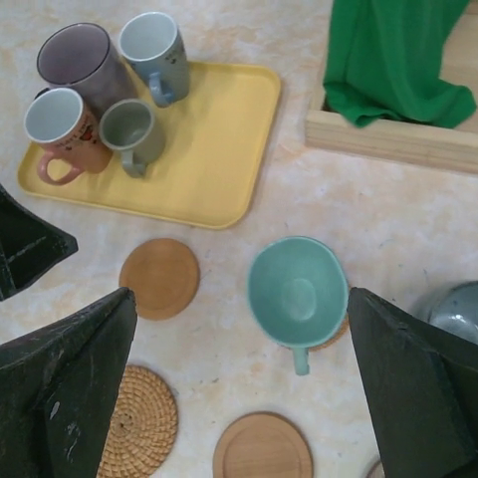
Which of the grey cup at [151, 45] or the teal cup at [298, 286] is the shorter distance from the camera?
The teal cup
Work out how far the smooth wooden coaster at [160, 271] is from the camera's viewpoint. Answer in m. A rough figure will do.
0.42 m
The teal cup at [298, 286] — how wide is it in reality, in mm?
84 mm
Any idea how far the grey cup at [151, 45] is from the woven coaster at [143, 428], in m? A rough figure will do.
0.41 m
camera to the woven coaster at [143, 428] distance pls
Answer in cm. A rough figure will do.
37 cm
